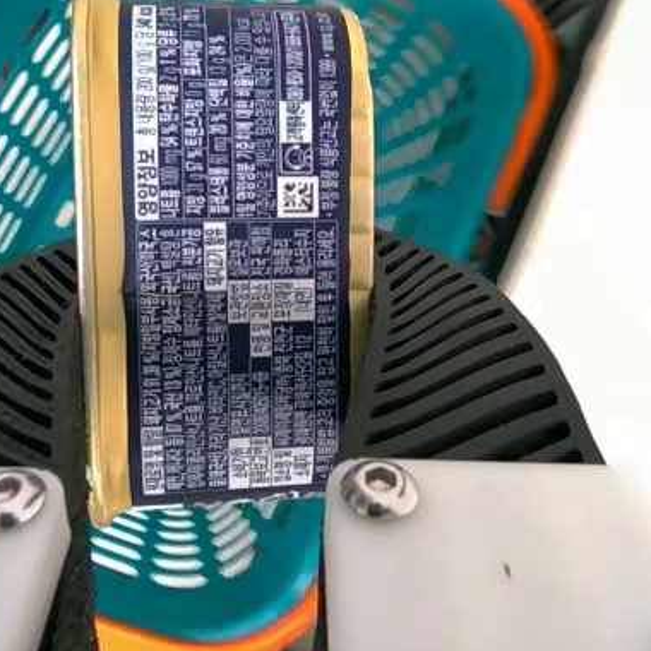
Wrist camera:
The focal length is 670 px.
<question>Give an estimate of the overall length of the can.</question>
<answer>The estimate for the length of the can is 8.3 cm.</answer>
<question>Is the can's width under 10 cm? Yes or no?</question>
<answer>Yes</answer>
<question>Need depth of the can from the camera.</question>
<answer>From the lens, the can is about 10.7 cm away.</answer>
